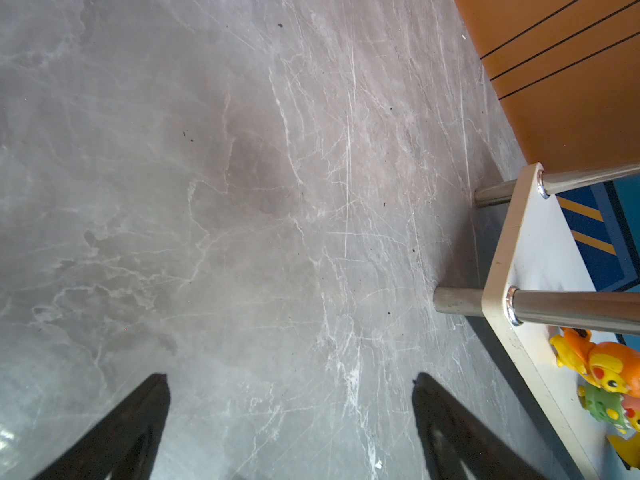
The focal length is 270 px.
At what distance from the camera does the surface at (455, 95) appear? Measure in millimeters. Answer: 375 mm
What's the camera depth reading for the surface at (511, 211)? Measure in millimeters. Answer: 298 mm
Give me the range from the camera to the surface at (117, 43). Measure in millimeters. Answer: 138 mm
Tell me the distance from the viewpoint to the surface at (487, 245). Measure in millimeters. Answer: 380 mm
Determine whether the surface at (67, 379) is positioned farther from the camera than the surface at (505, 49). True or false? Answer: false
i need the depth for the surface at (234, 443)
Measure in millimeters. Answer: 157 mm
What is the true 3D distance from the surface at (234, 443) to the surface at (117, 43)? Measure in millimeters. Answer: 227 mm
